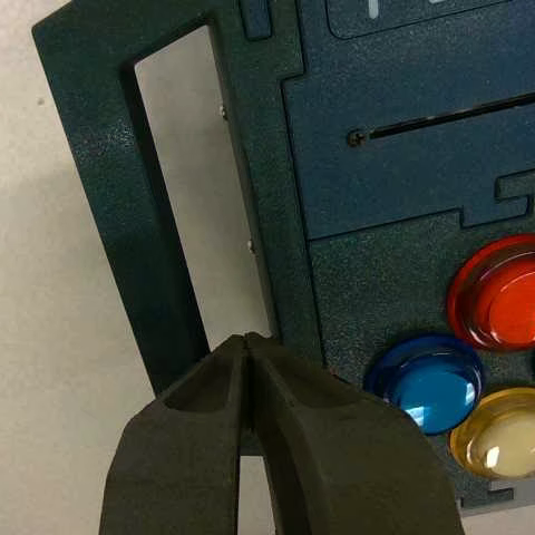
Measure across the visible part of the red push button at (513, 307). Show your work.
Physical size ≈ 2.9 cm
Edges: (513, 235), (513, 351)
Apparent size = 351 − 235 = 116 px
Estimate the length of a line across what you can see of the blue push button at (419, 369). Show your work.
Physical size ≈ 2.8 cm
Edges: (390, 348), (473, 409)
Apparent size = √((473 − 390)² + (409 − 348)²) = 103 px
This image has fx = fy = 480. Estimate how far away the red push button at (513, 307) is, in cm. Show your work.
Depth = focal length × physical size ÷ apparent size = 480 × 2.9 ÷ 116 = 12.0 cm
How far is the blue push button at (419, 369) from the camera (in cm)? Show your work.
Depth = focal length × physical size ÷ apparent size = 480 × 2.8 ÷ 103 = 13.0 cm
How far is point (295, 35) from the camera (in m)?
0.093
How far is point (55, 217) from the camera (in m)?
0.196
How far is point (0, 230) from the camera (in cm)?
19.8
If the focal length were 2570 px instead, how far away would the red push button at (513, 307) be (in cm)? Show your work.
Depth = focal length × physical size ÷ apparent size = 2570 × 2.9 ÷ 116 = 64.2 cm
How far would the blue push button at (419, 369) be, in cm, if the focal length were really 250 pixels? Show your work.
Depth = focal length × physical size ÷ apparent size = 250 × 2.8 ÷ 103 = 6.8 cm
